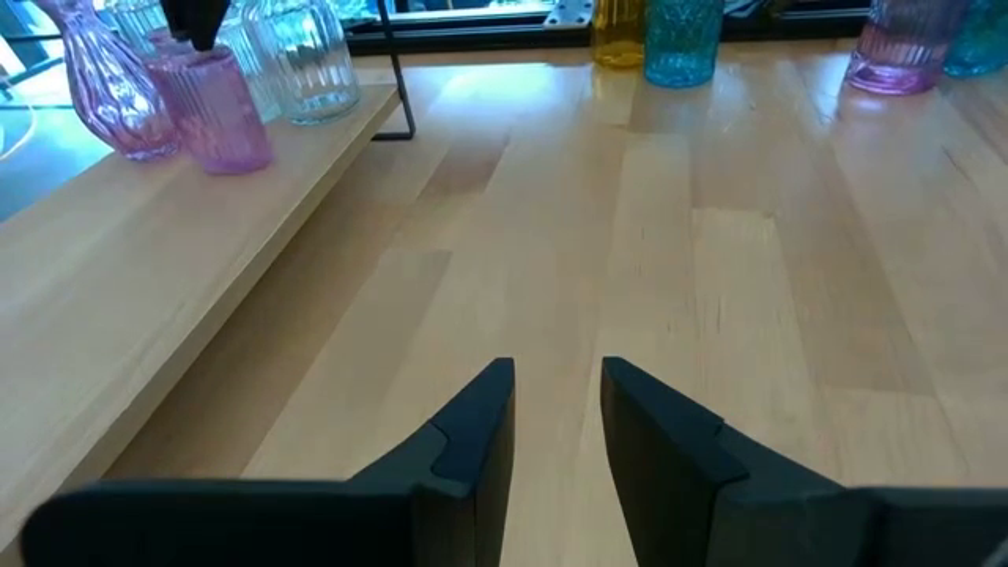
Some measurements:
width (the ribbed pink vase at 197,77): 5.1 centimeters.
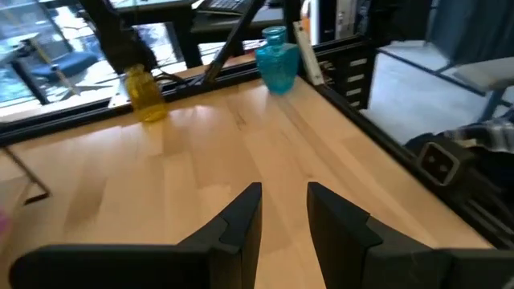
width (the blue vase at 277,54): 8.6 centimeters.
